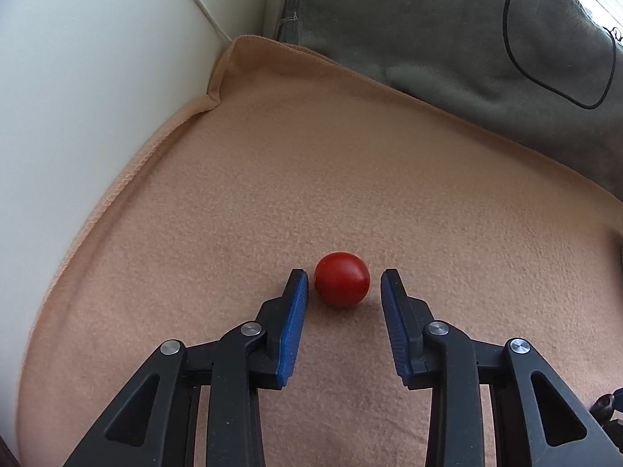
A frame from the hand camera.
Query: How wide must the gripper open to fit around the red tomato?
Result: approx. 2.4 cm
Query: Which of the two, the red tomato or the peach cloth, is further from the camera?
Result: the peach cloth
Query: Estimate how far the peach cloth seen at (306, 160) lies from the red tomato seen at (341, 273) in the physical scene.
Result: approx. 8.9 cm
